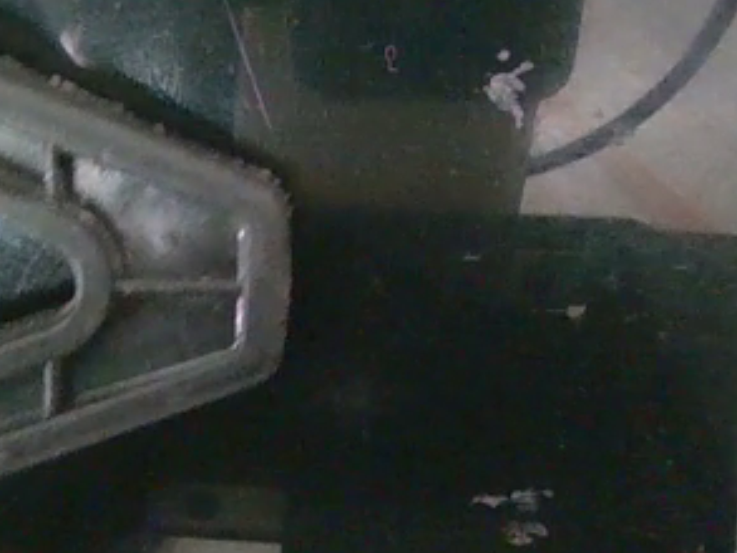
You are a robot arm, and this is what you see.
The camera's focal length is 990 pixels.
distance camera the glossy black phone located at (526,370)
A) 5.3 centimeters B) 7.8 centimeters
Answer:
B)
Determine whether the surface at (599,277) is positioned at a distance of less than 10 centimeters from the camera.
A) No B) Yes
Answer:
B)
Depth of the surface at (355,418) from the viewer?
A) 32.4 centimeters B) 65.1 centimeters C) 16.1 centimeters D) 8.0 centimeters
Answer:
D)
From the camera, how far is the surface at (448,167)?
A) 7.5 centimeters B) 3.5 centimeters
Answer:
A)
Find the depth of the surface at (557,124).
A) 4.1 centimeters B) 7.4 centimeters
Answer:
B)
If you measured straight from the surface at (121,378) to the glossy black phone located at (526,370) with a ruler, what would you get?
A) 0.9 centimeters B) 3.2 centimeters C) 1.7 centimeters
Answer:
B)
